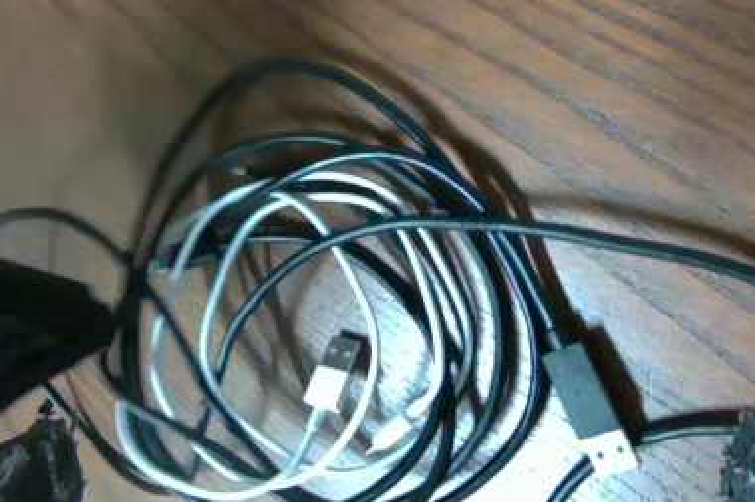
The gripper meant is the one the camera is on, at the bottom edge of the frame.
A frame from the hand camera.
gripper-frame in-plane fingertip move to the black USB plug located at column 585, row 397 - 2.2 inches right, 1.9 inches down
